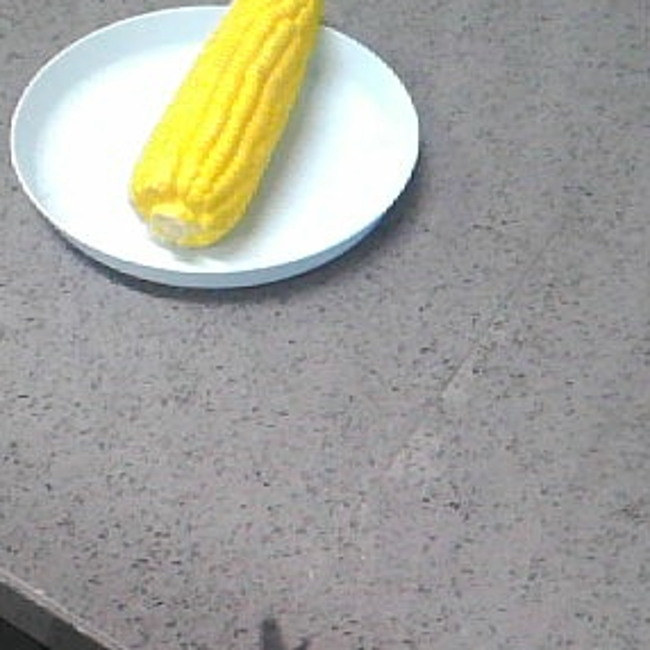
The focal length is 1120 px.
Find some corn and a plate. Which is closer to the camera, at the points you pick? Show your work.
Corn: pixel (198, 171), depth ~ 45.5 cm
Plate: pixel (87, 114), depth ~ 53.3 cm
Depths: 45.5 < 53.3
Closer: corn
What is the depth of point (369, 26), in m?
0.586
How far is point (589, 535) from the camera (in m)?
0.404
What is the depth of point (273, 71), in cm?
49.1
